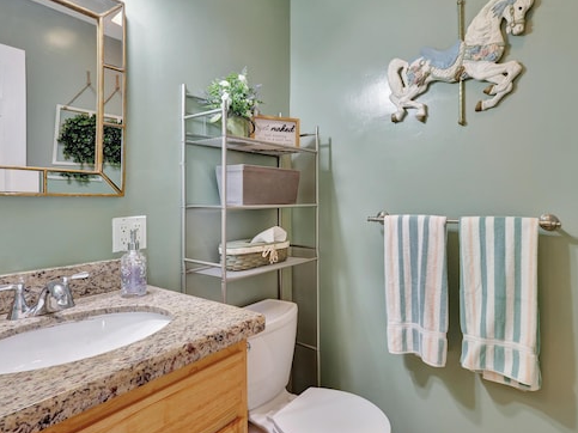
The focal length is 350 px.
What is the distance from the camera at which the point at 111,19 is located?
3.77 feet

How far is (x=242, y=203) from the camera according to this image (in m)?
1.36

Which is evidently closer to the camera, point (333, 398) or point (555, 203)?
point (555, 203)

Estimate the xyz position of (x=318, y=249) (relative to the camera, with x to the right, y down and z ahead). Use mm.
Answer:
(156, 166, 1770)

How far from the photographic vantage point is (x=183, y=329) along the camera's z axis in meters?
0.81

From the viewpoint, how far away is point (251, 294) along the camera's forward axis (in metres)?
1.71

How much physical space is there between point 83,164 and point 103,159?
0.21ft

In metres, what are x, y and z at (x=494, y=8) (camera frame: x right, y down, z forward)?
(0.77, -0.78, 1.23)

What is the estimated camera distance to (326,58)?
1716 mm

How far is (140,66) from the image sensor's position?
4.09ft

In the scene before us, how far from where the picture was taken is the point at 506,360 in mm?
1213

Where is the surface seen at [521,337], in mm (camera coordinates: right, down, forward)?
(807, 420, 1182)

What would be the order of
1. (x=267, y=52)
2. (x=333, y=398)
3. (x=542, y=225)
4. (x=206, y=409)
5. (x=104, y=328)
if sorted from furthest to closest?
(x=267, y=52), (x=333, y=398), (x=542, y=225), (x=104, y=328), (x=206, y=409)

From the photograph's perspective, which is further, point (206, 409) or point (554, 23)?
point (554, 23)

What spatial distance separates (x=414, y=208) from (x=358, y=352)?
75cm

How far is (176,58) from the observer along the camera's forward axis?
1.36 m

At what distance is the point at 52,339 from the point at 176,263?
51cm

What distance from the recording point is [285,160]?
6.08 feet

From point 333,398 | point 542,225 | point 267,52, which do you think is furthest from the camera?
point 267,52

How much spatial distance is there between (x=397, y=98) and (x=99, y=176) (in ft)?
3.96

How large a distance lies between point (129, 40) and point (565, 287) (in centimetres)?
174

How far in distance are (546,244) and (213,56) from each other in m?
1.51
